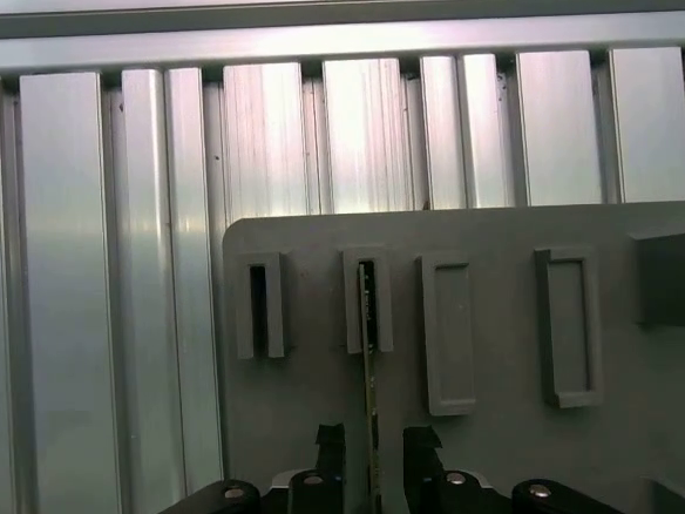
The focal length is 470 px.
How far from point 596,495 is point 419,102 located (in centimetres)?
16.9

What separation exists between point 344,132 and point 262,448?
5.00 inches

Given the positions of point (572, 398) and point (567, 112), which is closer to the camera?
point (572, 398)

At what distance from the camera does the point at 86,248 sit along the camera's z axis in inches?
7.15

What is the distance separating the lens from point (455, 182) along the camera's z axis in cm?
18.8

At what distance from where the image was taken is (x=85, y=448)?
6.94 inches

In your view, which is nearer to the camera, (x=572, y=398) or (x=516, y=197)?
(x=572, y=398)

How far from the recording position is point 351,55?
0.624ft

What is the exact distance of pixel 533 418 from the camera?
0.573 ft

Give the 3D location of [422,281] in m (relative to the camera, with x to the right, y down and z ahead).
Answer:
(0.029, 0.009, 0.167)

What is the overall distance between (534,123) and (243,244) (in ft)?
0.416

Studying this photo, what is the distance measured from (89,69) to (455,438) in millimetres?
204

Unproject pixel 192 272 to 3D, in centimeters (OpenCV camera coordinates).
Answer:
(-5.9, 0.6, 18.3)

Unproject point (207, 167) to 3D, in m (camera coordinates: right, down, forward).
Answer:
(-0.054, -0.036, 0.187)

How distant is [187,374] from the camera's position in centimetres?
18.0

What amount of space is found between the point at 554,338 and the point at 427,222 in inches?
2.49

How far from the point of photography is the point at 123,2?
0.609ft

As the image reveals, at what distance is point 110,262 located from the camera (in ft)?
0.597

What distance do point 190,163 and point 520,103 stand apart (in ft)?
0.445

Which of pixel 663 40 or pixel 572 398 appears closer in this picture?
pixel 572 398

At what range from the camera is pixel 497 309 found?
0.176 meters
